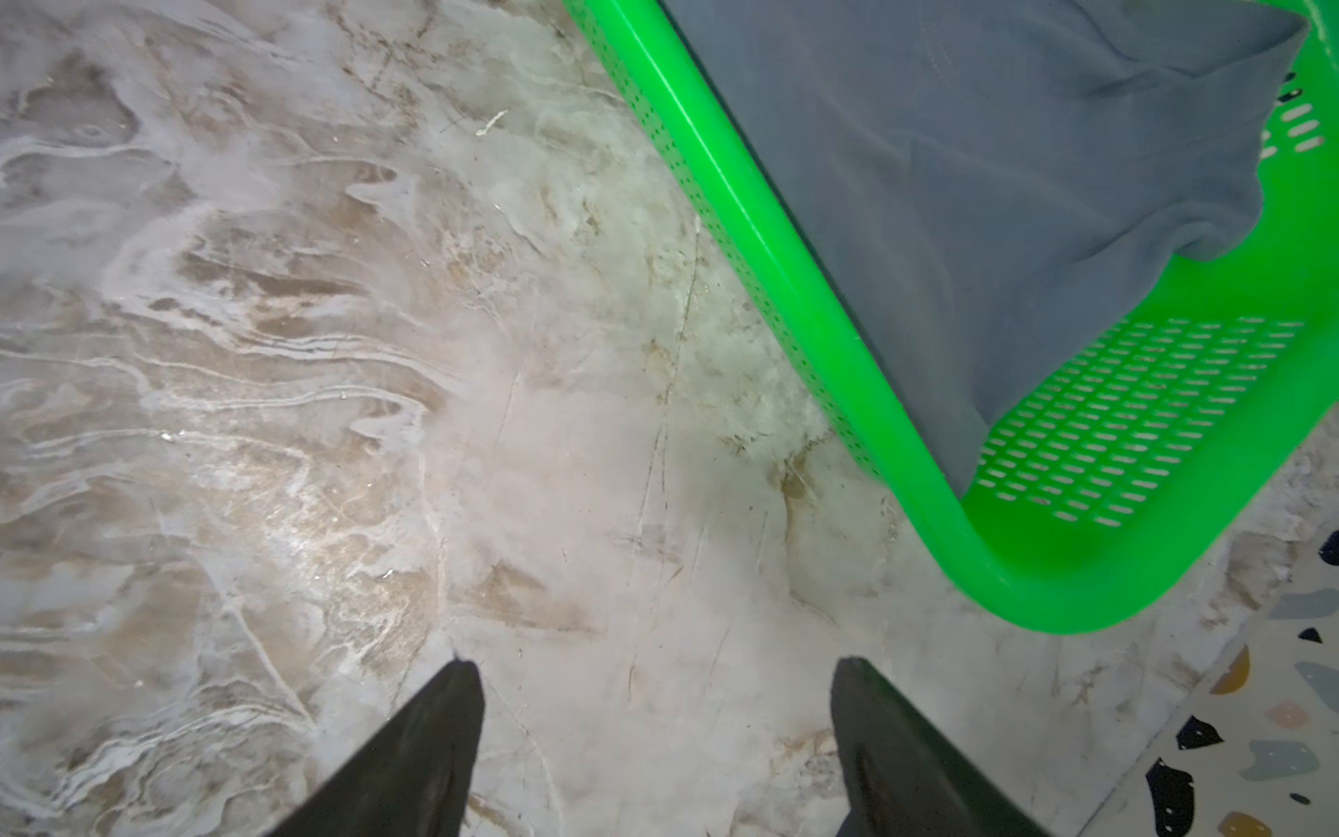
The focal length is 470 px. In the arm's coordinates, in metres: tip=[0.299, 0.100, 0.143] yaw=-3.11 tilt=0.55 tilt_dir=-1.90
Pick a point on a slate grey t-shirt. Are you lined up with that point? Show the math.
Slate grey t-shirt: pixel (978, 181)
Spot straight below the gripper: (606, 543)
Error right in the image ≈ 0.141 m
Error up in the image ≈ 0.144 m
Image right, in the arm's axes = (cos(yaw), sin(yaw)) = (cos(-3.11), sin(-3.11)) = (-1.000, -0.032)
Image up, in the arm's axes = (-sin(yaw), cos(yaw)) = (0.032, -1.000)
Move = error right × image right + error up × image up = 0.141 × (-1.000, -0.032) + 0.144 × (0.032, -1.000) = (-0.136, -0.149) m
Target = tip + move = (0.299, 0.100) + (-0.136, -0.149) = (0.163, -0.049) m
Length of the move = √((-0.136)² + (-0.149)²) = 0.202 m
Lined up (within 0.02 m)? 0.202 ≥ 0.02, so no
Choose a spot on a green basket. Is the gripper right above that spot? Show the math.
Green basket: pixel (798, 289)
Spot straight below the gripper: (606, 543)
Error right in the image ≈ 0.046 m
Error up in the image ≈ 0.088 m
Image right, in the arm's axes = (cos(yaw), sin(yaw)) = (cos(-3.11), sin(-3.11)) = (-1.000, -0.032)
Image up, in the arm's axes = (-sin(yaw), cos(yaw)) = (0.032, -1.000)
Move = error right × image right + error up × image up = 0.046 × (-1.000, -0.032) + 0.088 × (0.032, -1.000) = (-0.043, -0.089) m
Target = tip + move = (0.299, 0.100) + (-0.043, -0.089) = (0.256, 0.011) m
Length of the move = √((-0.043)² + (-0.089)²) = 0.099 m
Lined up (within 0.02 m)? 0.099 ≥ 0.02, so no
